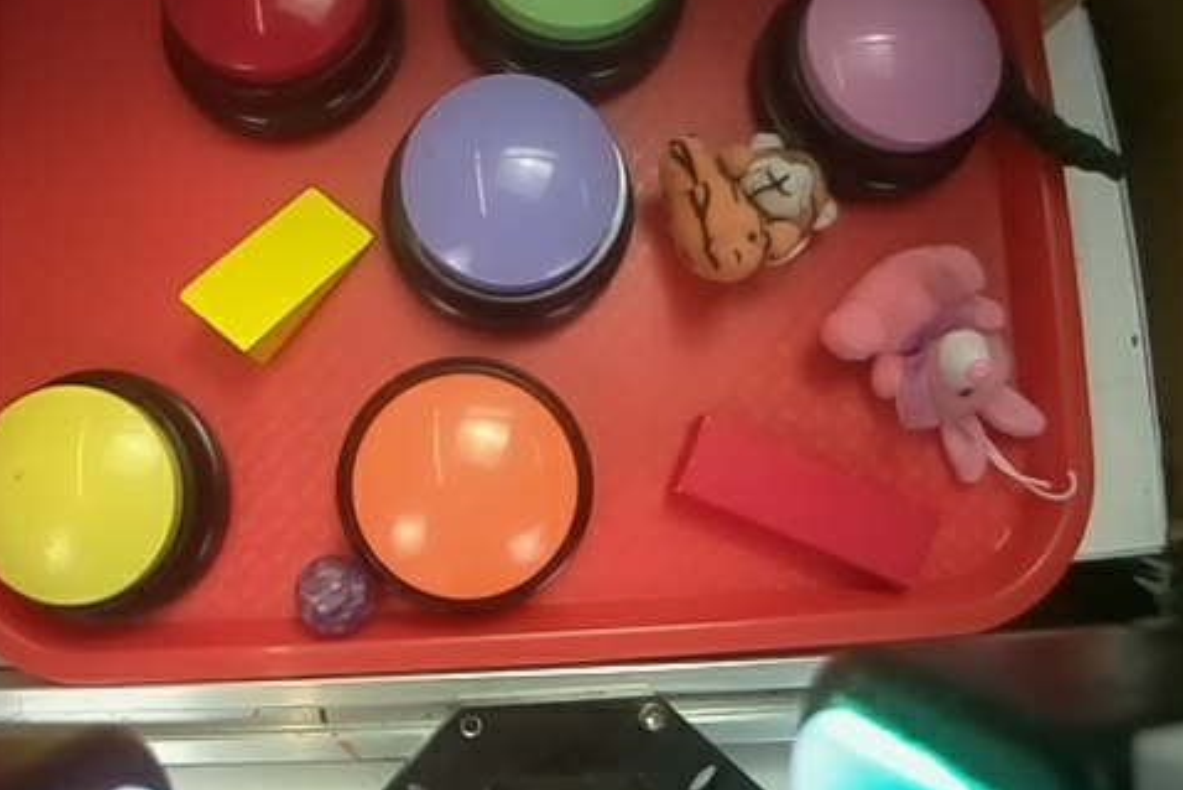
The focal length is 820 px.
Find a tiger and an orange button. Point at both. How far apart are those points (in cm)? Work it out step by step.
Tiger: pixel (741, 206), depth: about 26.7 cm
Orange button: pixel (466, 481), depth: about 25.7 cm
Offset in the image plane: about 12.8 cm
Depth offset = 26.7 - 25.7 = 1.0 cm
Straight-line distance = sqrt(offset in the image plane^2 + depth offset^2) = sqrt(12.8^2 + 1.0^2) = 12.8 cm
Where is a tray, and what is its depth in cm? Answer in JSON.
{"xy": [68, 281], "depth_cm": 29.0}
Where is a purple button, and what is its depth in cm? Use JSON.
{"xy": [508, 189], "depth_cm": 25.9}
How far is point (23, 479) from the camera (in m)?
0.25
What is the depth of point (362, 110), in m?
0.29
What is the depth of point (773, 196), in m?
0.26
